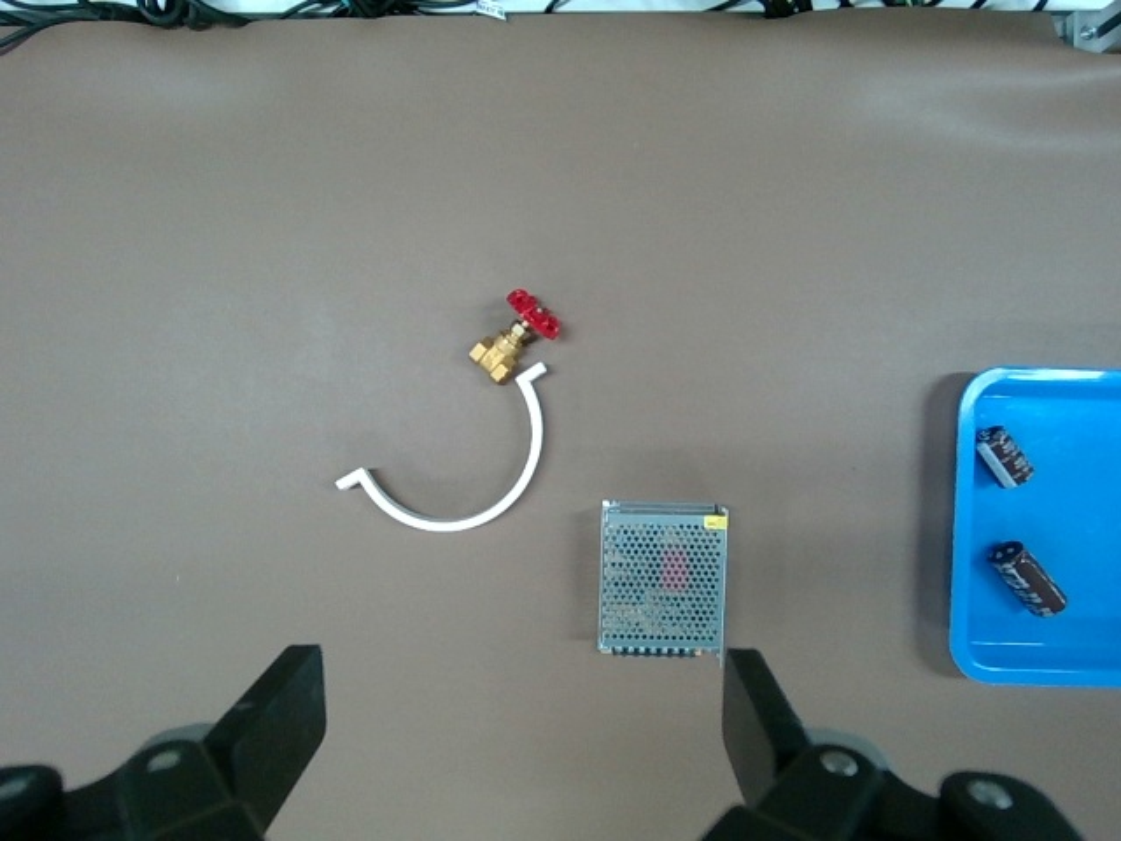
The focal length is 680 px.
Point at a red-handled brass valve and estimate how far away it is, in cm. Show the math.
Location: (496, 351)
Edge pixels: (481, 367), (541, 306)
Apparent size = √((541 − 481)² + (367 − 306)²) = 86 px
Physical size ≈ 7.2 cm
Distance = focal length × physical size / apparent size = 680 × 7.2 / 86 = 56.9 cm
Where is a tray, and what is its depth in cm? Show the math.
Location: (1060, 412)
Edge pixels: (1035, 368), (1035, 684)
Apparent size = 684 − 368 = 316 px
Physical size ≈ 26.2 cm
Distance = focal length × physical size / apparent size = 680 × 26.2 / 316 = 56.4 cm
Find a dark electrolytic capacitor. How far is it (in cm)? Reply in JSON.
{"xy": [1009, 559], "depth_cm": 56.0}
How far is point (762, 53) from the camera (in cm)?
57.8
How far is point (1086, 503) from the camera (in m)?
0.583
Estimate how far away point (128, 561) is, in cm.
58.1
